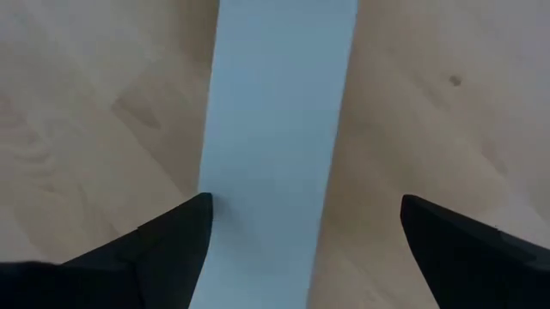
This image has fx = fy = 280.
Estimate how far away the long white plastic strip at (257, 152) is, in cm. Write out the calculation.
Real size ≈ 4.9 cm
Endpoints: (204, 146), (330, 161)
Size in pixels = sqrt((330 - 204)^2 + (161 - 146)^2) = 127 px
Distance = focal length * real size / size in pixels = 280 * 4.9 / 127 = 10.8 cm
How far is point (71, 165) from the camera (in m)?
0.164
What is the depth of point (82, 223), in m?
0.170
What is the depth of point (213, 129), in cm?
11.0
